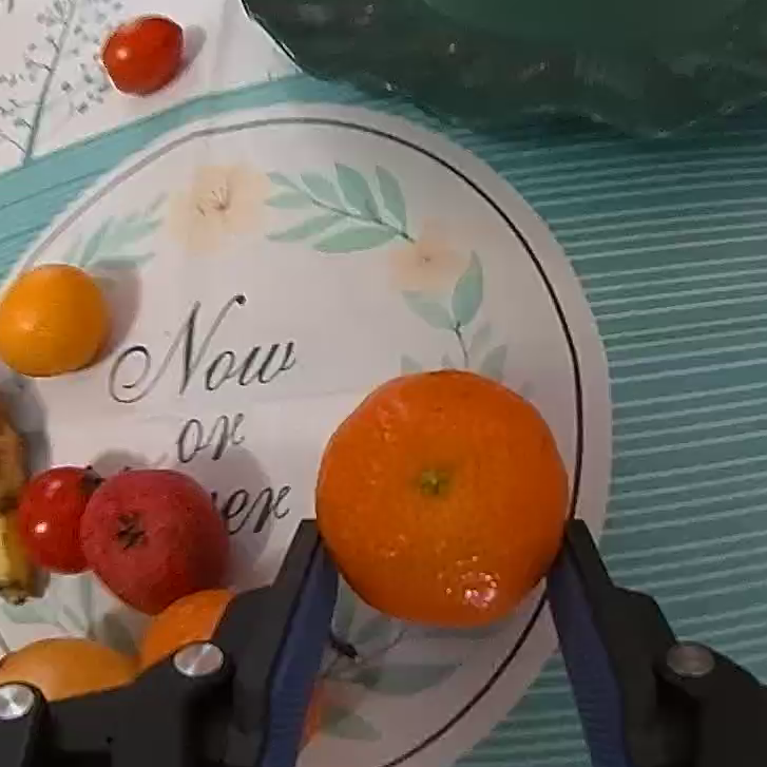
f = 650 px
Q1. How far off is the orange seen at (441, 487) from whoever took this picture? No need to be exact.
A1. approx. 4 in

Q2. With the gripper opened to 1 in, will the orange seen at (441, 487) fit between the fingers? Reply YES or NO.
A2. NO

